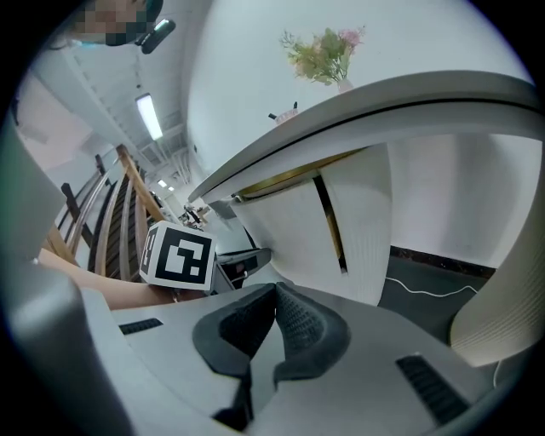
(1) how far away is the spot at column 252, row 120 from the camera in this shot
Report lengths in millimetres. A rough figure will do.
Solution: 809 mm
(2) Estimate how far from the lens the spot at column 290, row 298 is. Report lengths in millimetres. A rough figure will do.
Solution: 79 mm
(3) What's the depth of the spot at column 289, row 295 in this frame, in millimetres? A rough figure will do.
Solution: 82 mm
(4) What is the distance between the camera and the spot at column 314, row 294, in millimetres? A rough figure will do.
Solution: 80 mm
